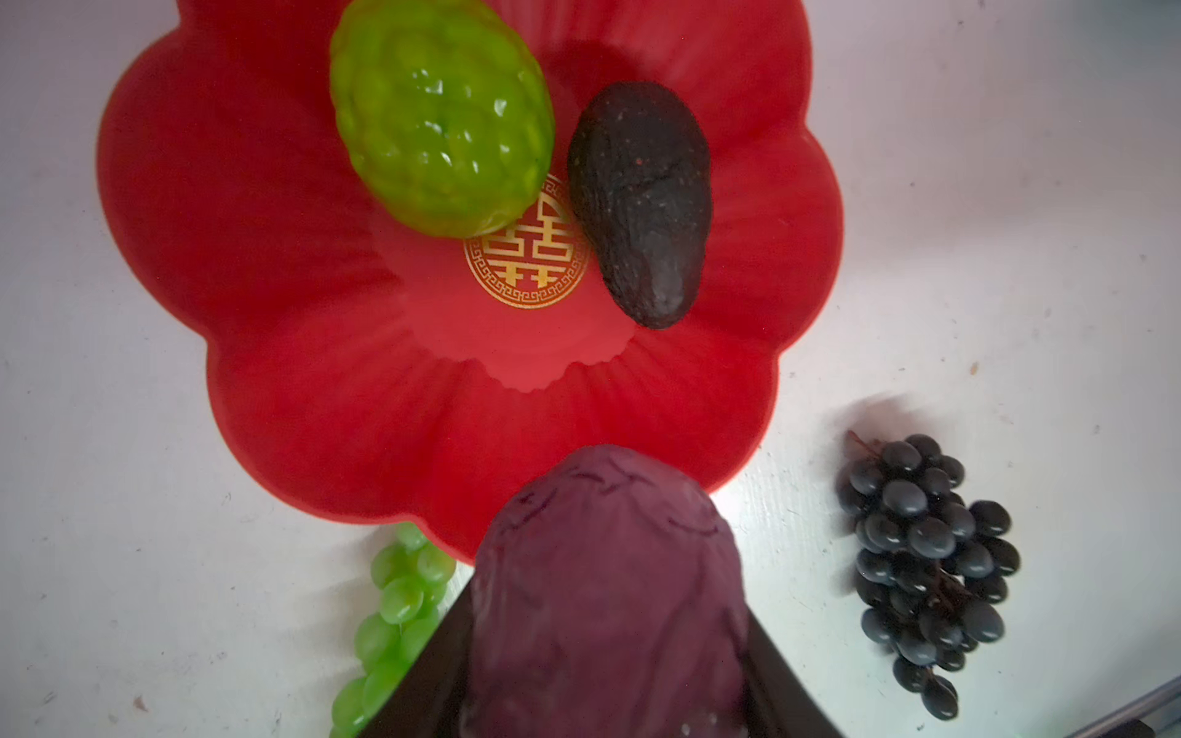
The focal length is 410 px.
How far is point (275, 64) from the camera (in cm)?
14.3
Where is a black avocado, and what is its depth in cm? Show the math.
Location: (641, 198)
Edge pixels: (573, 209), (711, 201)
Apparent size = √((711 − 573)² + (209 − 201)²) = 138 px
Actual size ≈ 5.4 cm
Depth = focal length × actual size / apparent size = 410 × 5.4 / 138 = 16.0 cm
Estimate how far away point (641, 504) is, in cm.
7.1
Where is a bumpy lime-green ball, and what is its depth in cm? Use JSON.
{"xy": [440, 96], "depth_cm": 12.2}
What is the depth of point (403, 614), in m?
0.18
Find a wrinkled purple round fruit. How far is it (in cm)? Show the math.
Location: (609, 603)
Edge pixels: (472, 592), (742, 592)
Apparent size = 742 − 472 = 270 px
Actual size ≈ 4.5 cm
Depth = focal length × actual size / apparent size = 410 × 4.5 / 270 = 6.8 cm
